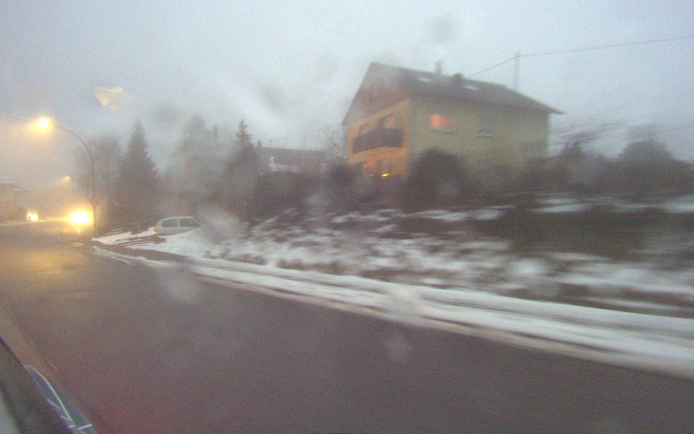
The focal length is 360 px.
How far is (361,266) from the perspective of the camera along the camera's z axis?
8.34 meters

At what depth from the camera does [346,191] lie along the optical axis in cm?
1083

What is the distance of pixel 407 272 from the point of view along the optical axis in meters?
7.53

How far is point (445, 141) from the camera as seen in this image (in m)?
22.5

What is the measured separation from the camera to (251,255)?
11.3 m

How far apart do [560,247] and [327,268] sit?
16.4ft

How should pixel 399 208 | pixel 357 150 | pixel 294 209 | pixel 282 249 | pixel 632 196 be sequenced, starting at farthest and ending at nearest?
1. pixel 357 150
2. pixel 294 209
3. pixel 282 249
4. pixel 399 208
5. pixel 632 196

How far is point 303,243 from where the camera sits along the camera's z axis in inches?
410

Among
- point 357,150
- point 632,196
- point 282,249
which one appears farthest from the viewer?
point 357,150

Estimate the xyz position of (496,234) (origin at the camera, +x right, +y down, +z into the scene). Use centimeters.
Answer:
(309, 37, 721)

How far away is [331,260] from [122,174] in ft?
146

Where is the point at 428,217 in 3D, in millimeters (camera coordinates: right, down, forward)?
(2033, 40, 8400)

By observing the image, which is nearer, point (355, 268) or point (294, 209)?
point (355, 268)

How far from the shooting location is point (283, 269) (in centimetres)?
951

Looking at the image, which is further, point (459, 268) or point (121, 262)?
point (121, 262)

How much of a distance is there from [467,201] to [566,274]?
2814 millimetres

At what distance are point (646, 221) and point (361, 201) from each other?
6.26 meters

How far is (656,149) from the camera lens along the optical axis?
6300 millimetres

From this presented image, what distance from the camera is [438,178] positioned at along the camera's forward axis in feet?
28.8

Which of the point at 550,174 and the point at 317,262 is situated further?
the point at 317,262

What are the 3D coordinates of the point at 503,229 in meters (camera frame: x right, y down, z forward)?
(3.19, 0.27, 7.10)

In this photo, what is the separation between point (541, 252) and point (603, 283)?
1087 millimetres

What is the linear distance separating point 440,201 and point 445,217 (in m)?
0.55
